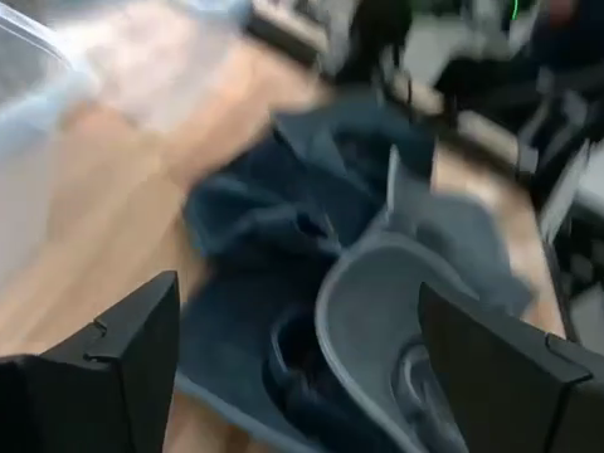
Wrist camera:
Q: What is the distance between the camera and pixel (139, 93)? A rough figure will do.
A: It's roughly 47 cm from the lens.
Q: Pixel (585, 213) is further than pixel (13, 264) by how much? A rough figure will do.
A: 45 cm.
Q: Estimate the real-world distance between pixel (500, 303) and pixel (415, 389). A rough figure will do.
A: Approximately 18 cm.
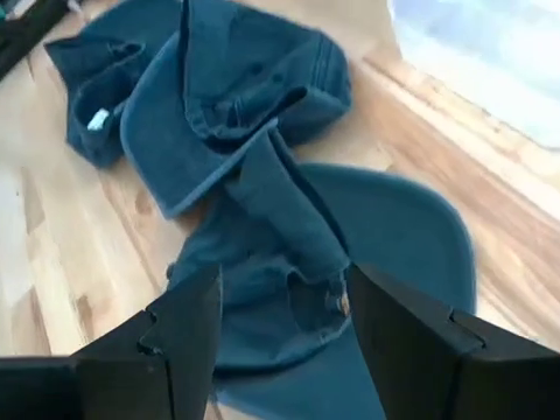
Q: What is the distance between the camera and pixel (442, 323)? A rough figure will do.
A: It's roughly 7 cm from the lens.
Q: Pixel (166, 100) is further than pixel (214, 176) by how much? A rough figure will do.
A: 7 cm.
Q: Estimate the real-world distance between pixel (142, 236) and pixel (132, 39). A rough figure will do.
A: Approximately 25 cm.
